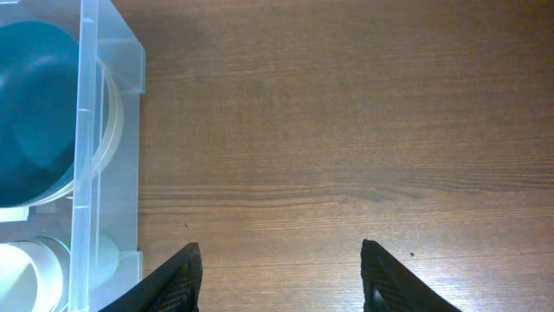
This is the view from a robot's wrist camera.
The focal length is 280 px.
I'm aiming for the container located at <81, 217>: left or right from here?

Left

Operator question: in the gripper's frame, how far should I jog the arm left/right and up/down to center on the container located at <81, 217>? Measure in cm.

Left 15.6 cm, down 6.7 cm

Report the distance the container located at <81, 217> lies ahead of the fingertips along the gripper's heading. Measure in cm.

~11.0 cm

